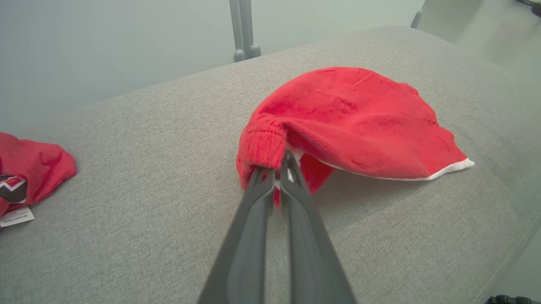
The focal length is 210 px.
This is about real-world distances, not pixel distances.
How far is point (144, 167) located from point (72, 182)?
0.258ft

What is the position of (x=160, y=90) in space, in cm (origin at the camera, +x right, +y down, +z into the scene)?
(-18.0, -9.5, 33.9)

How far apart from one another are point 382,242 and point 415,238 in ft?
0.112

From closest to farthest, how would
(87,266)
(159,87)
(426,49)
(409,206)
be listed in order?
(87,266) < (409,206) < (159,87) < (426,49)

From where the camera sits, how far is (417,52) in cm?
45.1

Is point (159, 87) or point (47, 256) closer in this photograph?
point (47, 256)

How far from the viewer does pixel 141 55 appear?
537mm

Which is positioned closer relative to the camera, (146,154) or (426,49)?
(146,154)

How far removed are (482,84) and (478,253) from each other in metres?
0.343

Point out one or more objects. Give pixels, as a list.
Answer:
- ribbed waistband (263, 143)

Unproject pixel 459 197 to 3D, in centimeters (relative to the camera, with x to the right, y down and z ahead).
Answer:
(21.3, 5.7, 22.1)

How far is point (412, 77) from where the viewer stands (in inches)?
14.78

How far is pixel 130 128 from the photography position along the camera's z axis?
0.271 m

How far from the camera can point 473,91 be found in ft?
1.141

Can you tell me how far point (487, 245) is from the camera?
7.61 inches

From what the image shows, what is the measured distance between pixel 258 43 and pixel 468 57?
1.857 feet

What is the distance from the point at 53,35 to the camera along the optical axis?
1.368 ft

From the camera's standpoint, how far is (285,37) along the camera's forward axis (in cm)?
72.6
